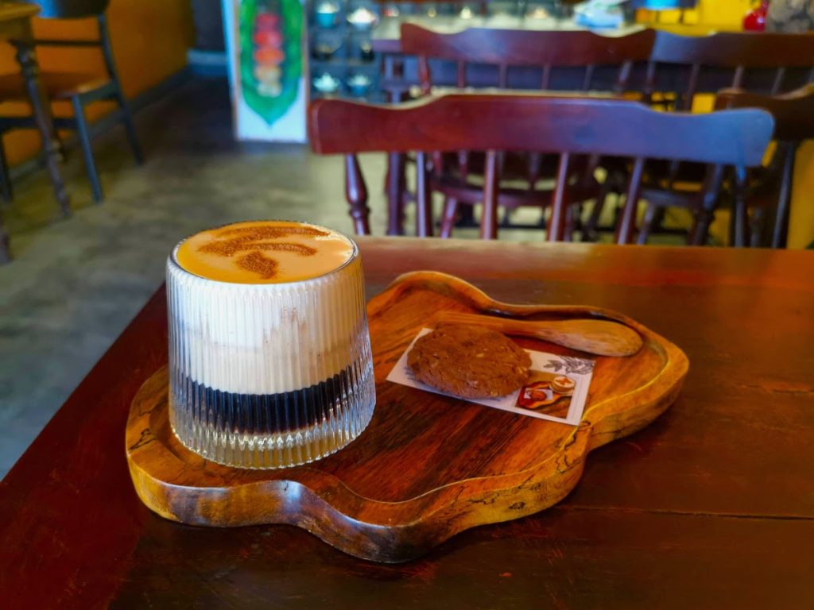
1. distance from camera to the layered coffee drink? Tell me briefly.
Maybe 43.8 centimetres.
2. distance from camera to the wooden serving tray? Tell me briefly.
Close to 48.1 centimetres.
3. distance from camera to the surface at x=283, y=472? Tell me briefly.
Maybe 45.6 centimetres.
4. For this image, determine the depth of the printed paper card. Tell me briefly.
Maybe 51.6 centimetres.
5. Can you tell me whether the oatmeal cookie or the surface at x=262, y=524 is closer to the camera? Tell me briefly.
The surface at x=262, y=524.
